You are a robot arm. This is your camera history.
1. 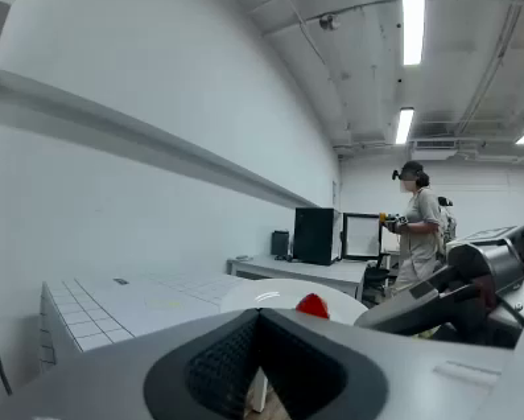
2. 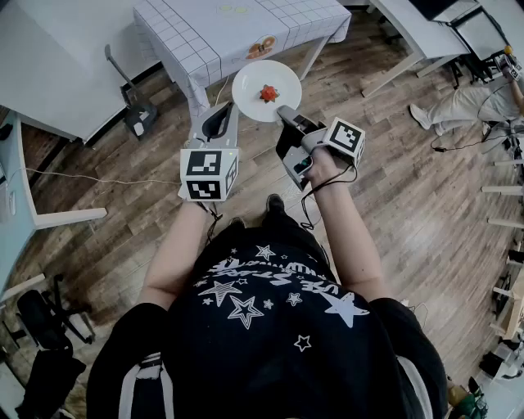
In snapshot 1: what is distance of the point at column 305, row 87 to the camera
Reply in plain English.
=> It's 257 cm away.
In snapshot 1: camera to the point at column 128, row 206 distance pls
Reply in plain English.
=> About 87 cm.
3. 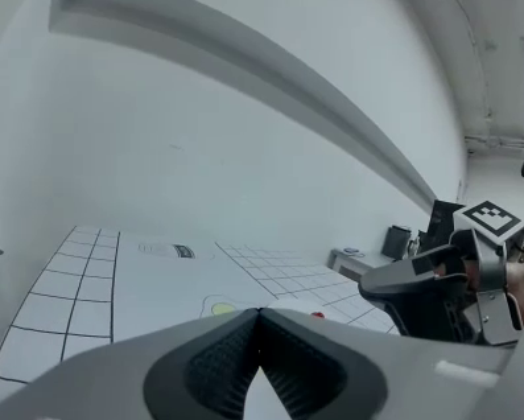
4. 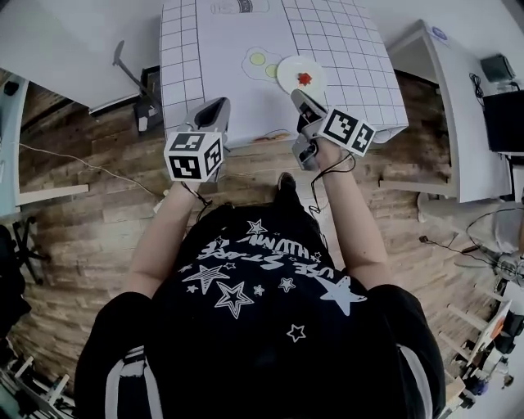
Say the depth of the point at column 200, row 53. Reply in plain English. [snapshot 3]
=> Roughly 56 cm.
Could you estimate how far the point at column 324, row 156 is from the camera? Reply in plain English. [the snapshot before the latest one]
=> 94 cm, roughly.
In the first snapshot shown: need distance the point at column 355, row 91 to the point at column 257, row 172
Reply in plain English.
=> roughly 243 cm
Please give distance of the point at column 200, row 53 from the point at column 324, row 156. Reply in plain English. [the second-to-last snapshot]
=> It's about 69 cm.
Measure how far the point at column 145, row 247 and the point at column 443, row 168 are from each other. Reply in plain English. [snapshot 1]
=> Estimated: 589 cm.
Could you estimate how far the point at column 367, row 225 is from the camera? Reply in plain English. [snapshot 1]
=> Around 181 cm.
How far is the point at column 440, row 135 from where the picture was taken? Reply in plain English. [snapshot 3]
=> Roughly 155 cm.
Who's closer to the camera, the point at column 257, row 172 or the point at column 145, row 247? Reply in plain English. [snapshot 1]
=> The closer one is the point at column 145, row 247.
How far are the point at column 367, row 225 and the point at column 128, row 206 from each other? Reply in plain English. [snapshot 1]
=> Just about 194 cm.
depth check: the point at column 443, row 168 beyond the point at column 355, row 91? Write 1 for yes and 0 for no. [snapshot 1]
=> 1
